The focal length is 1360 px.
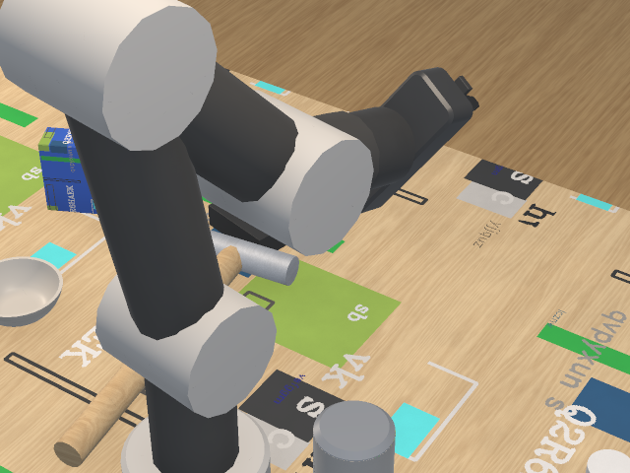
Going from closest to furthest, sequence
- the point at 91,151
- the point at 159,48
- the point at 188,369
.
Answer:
the point at 159,48 → the point at 91,151 → the point at 188,369

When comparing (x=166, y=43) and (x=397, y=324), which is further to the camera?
(x=397, y=324)

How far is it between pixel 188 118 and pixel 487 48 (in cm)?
220.9

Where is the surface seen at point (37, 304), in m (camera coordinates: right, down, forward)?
(-0.237, 0.059, 1.161)

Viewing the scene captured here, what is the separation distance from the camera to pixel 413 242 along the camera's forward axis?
1.236m

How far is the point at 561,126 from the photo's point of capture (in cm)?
265.6

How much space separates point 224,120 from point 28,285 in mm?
444

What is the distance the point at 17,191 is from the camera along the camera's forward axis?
1.298 metres

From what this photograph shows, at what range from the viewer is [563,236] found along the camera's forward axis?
1244 mm

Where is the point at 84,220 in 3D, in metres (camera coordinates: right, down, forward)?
(-0.215, -0.015, 1.262)

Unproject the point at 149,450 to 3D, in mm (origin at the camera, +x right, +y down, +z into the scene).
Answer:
(-121, 156, 987)

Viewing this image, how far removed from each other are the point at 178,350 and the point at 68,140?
422 millimetres

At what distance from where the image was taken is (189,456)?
946mm

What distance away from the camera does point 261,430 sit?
1.006 m

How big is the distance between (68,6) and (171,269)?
187 mm

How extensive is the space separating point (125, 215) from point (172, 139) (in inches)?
2.69

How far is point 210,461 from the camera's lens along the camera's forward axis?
954 mm

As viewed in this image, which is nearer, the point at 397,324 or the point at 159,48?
the point at 159,48

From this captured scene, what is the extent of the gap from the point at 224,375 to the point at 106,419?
17.9cm

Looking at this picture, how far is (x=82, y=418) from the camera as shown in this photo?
1.027 metres

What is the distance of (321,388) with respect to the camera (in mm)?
1087

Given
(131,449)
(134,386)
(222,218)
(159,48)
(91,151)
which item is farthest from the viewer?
(222,218)
